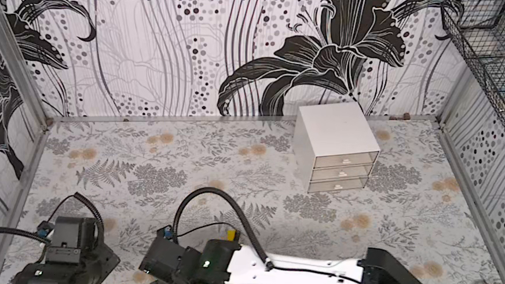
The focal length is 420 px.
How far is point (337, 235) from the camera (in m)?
1.00
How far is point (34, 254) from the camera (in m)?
0.97
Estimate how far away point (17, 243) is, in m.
0.99
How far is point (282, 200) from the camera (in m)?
1.06
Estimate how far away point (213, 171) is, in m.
1.12
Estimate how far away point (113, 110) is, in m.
1.26
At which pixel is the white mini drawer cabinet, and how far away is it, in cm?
(336, 148), 97.8 cm
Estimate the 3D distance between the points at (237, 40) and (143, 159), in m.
0.40
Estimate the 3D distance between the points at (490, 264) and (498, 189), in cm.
20.4
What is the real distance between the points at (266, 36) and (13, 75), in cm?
66.9
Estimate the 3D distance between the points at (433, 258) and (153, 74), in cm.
83.0
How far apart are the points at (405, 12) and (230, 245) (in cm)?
76.4
